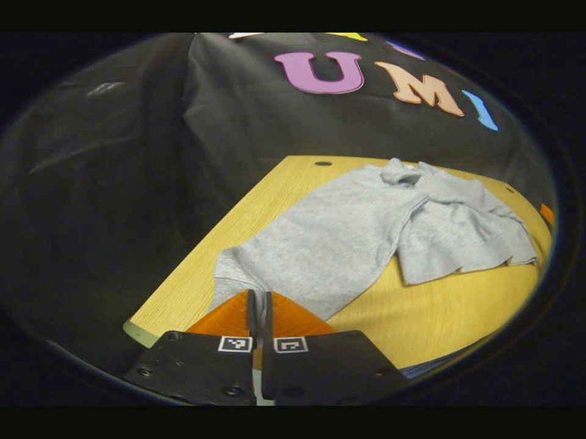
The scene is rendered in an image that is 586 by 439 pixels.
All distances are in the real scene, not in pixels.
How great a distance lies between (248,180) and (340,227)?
2.164 feet

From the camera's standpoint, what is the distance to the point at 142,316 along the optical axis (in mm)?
141

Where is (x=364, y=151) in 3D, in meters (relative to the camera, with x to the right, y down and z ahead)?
(0.313, -0.328, 0.754)

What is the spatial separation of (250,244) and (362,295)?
0.143 metres

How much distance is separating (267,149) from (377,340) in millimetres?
785

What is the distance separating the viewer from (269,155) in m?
0.767

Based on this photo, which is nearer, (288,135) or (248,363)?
(248,363)

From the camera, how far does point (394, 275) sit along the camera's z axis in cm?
19.7

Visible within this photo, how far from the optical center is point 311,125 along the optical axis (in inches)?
27.58

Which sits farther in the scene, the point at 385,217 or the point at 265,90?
the point at 265,90

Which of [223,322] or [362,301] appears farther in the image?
[362,301]

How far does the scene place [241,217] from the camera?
1.057 ft

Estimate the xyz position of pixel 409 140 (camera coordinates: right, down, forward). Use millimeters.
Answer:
(489, -362, 633)

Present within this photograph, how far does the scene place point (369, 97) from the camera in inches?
23.42

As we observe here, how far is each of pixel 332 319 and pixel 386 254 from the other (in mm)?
106

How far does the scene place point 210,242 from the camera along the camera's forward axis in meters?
0.261

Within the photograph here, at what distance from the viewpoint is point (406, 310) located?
15.4 cm

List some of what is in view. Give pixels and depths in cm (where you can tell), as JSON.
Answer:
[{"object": "wooden table", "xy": [453, 311]}, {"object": "grey sweatshirt", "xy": [337, 244], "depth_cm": 23.3}]
